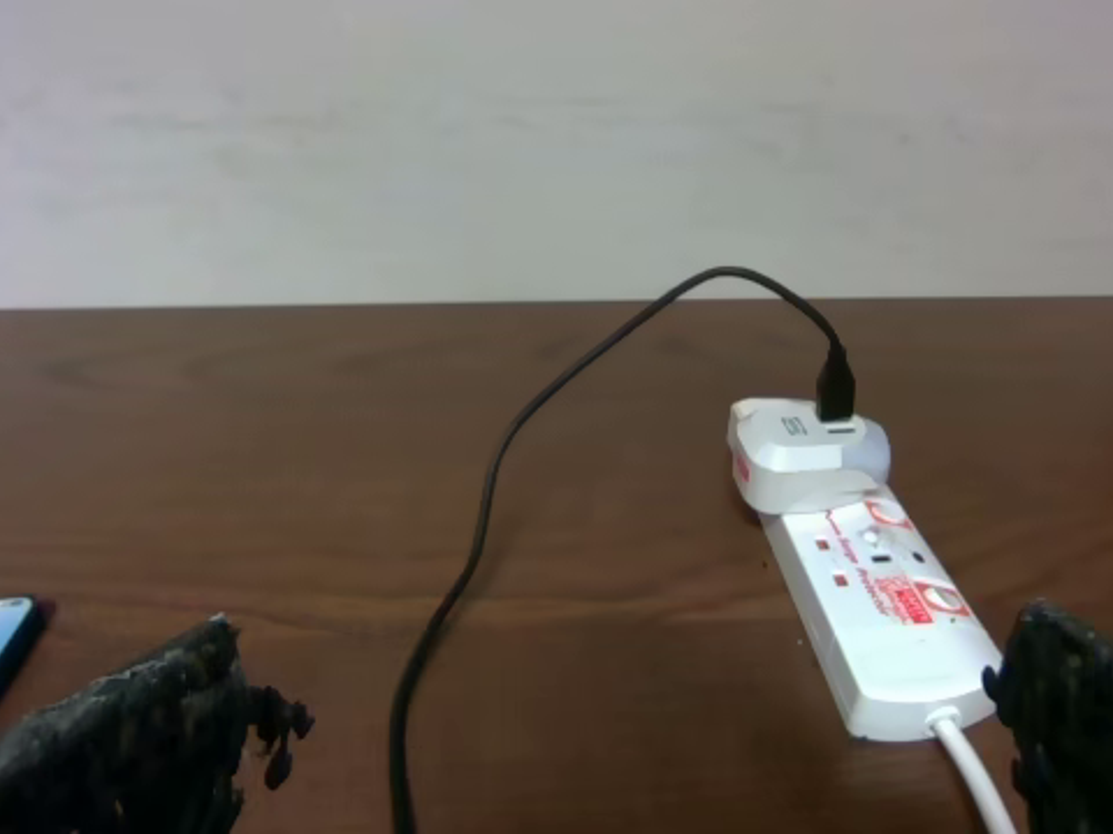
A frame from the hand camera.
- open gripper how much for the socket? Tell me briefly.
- The socket: about 6.6 centimetres.
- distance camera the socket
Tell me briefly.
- 30.6 centimetres from the camera.
